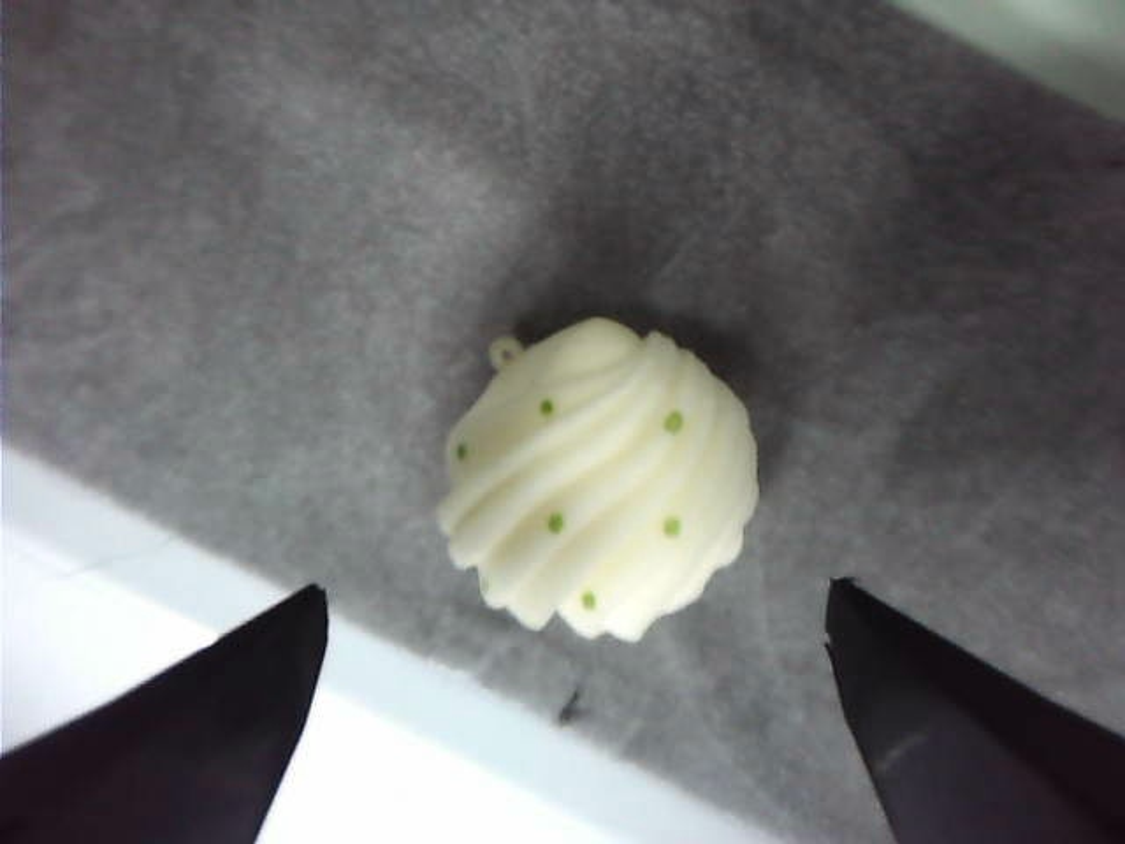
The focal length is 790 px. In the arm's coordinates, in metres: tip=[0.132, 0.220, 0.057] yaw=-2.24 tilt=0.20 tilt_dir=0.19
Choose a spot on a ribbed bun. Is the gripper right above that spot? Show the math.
Ribbed bun: pixel (602, 477)
Going straight down, the gripper lands at: (591, 582)
Gap right in the image ≈ 0.001 m
Gap up in the image ≈ 0.018 m
Image right, in the arm's axes = (cos(yaw), sin(yaw)) = (cos(-2.24), sin(-2.24)) = (-0.620, -0.784)
Image up, in the arm's axes = (-sin(yaw), cos(yaw)) = (0.784, -0.620)
Move = gap right × image right + gap up × image up = 0.001 × (-0.620, -0.784) + 0.018 × (0.784, -0.620) = (0.013, -0.012) m
Goal = tip + move = (0.132, 0.220) + (0.013, -0.012) = (0.145, 0.208) m
Length of the move = √(0.013² + (-0.012)²) = 0.018 m
Lined up (within 0.02 m)? 0.018 < 0.02, so yes
